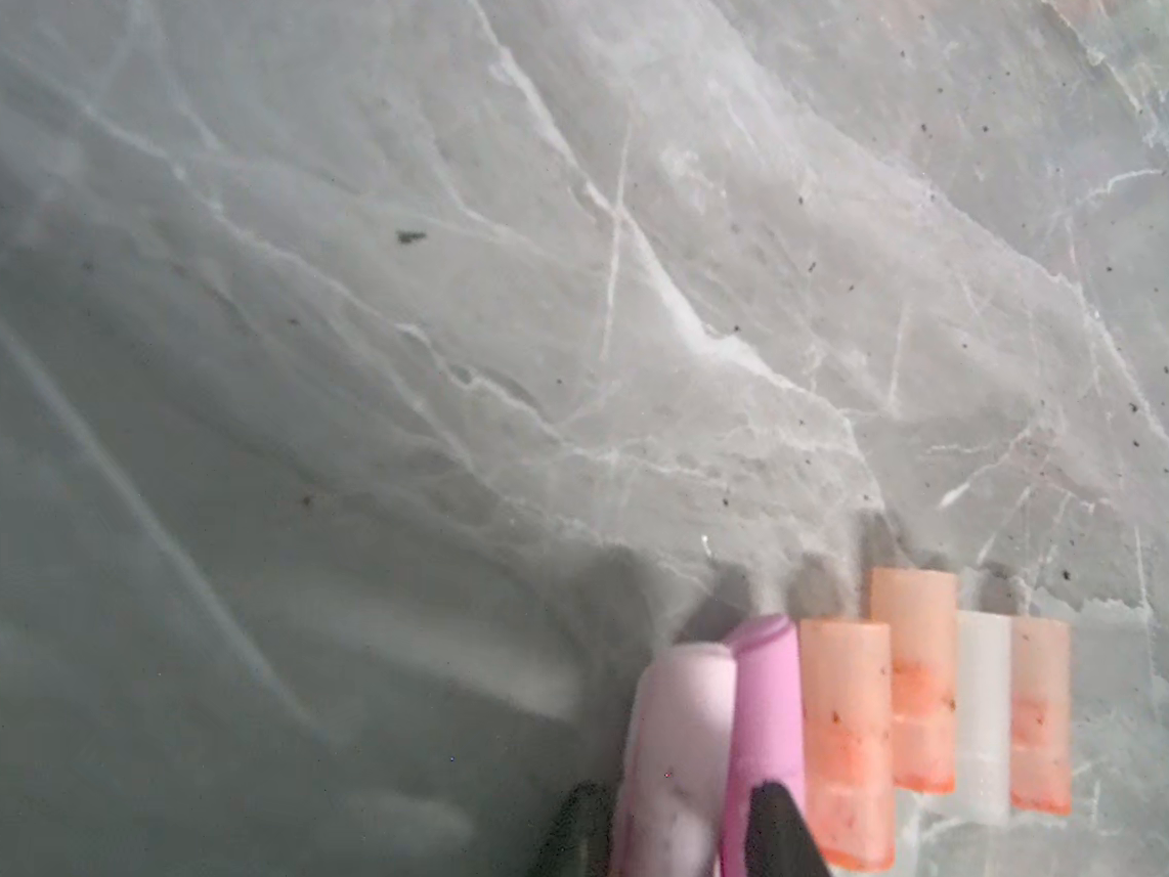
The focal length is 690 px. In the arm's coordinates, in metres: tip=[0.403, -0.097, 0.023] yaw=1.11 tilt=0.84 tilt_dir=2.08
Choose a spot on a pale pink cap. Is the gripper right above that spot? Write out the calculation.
Pale pink cap: pixel (674, 737)
Where the gripper would land: (676, 832)
Gap right in the picture ≈ -0.001 m
Gap up in the picture ≈ 0.012 m
Picture right, in the arm's axes = (cos(yaw), sin(yaw)) = (cos(1.11), sin(1.11)) = (0.445, 0.896)
Picture up, in the arm's axes = (-sin(yaw), cos(yaw)) = (-0.896, 0.445)
Move = gap right × picture right + gap up × picture up = -0.001 × (0.445, 0.896) + 0.012 × (-0.896, 0.445) = (-0.011, 0.004) m
Goal = tip + move = (0.403, -0.097) + (-0.011, 0.004) = (0.392, -0.093) m
Distance to move = √((-0.011)² + 0.004²) = 0.012 m
Lined up (within 0.02 m)? 0.012 < 0.02, so yes
